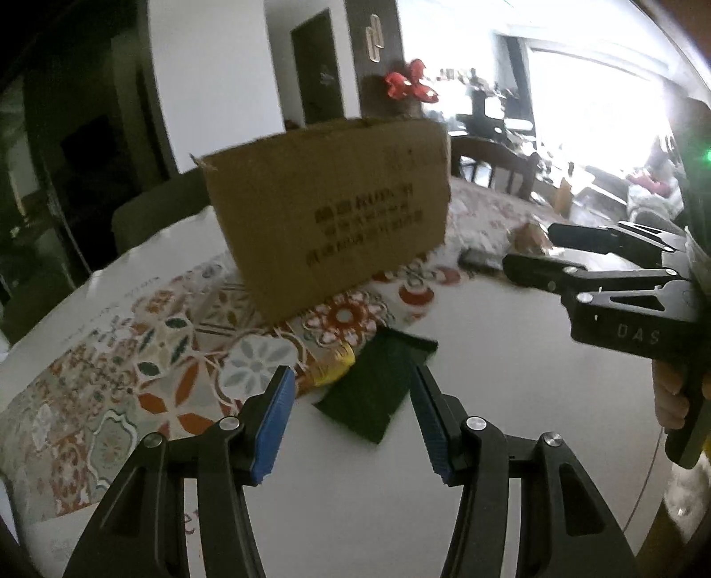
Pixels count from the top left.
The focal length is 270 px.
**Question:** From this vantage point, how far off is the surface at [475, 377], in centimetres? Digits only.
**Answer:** 18.5

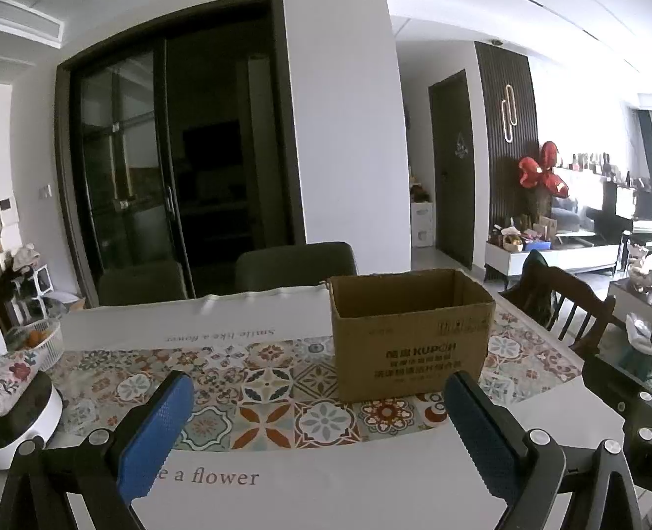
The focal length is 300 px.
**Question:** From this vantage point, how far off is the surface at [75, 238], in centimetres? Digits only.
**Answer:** 148.4

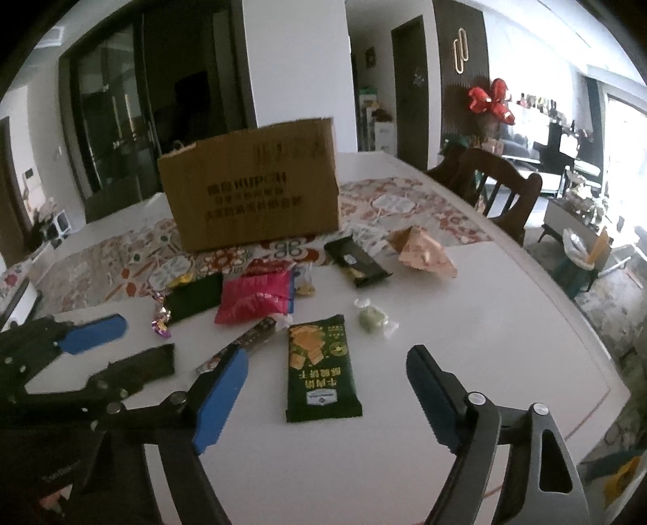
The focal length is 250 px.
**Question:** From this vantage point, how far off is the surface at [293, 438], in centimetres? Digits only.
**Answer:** 14.2

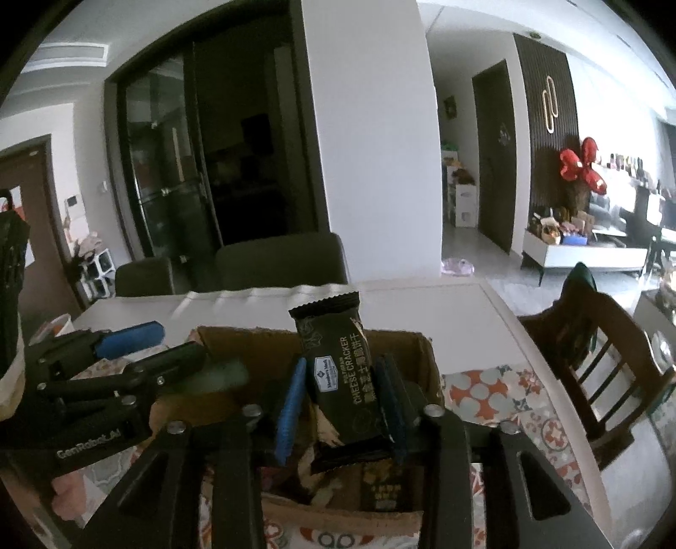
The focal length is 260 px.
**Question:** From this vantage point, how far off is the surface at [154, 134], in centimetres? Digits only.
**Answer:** 117.2

